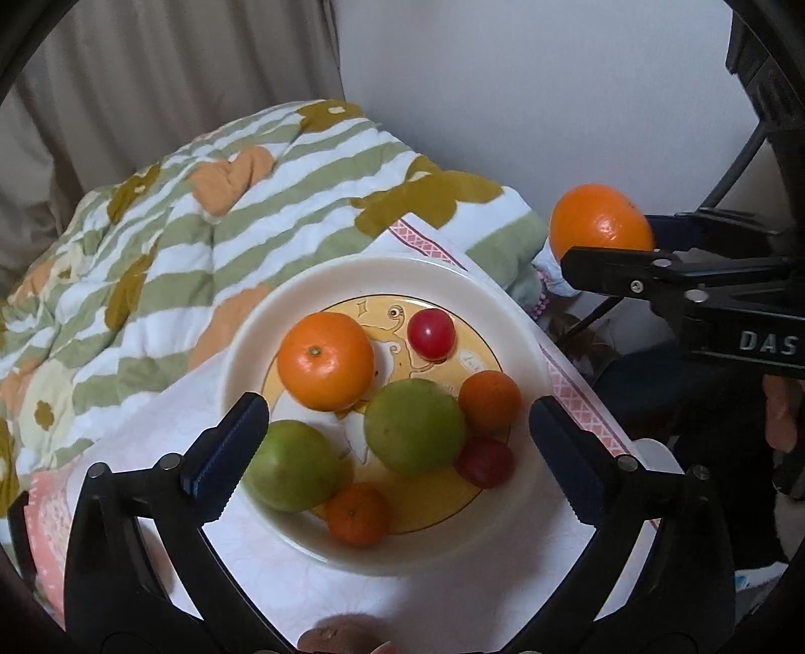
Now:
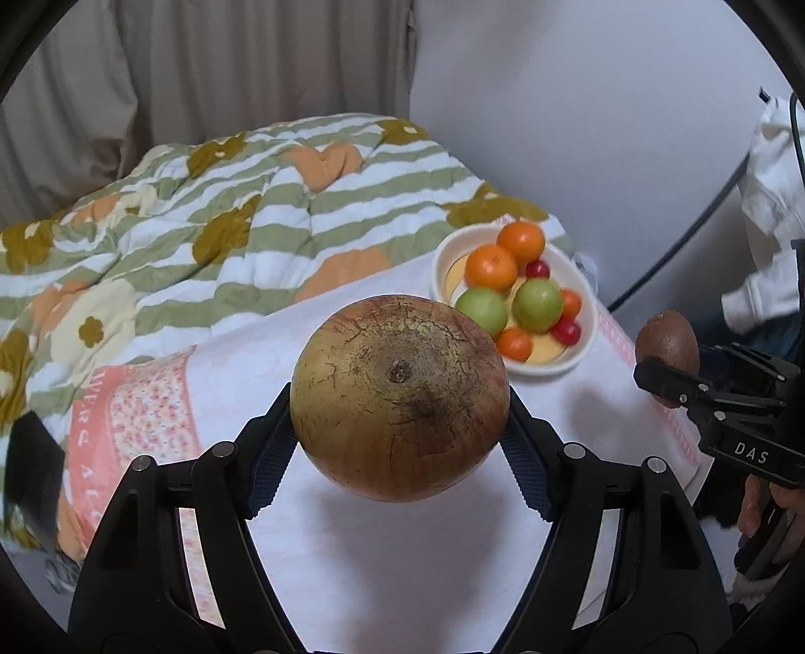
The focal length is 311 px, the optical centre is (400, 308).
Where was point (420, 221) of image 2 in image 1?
[321, 233]
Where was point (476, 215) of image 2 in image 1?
[393, 209]
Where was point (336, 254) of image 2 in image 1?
[227, 299]
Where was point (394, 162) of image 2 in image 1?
[311, 154]
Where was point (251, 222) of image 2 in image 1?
[147, 275]
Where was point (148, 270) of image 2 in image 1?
[74, 345]
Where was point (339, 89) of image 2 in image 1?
[262, 82]
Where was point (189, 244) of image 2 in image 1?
[103, 309]
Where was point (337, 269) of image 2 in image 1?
[220, 325]
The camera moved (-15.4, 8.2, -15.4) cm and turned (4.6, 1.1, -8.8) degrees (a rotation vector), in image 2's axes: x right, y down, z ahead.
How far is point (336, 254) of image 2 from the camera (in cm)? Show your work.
Match in image 1: (227, 299)
Lens distortion: too large to triangulate
Depth ≈ 58.0 cm
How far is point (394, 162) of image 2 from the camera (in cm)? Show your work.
Match in image 1: (311, 154)
Lens distortion: too large to triangulate
Depth ≈ 81.9 cm
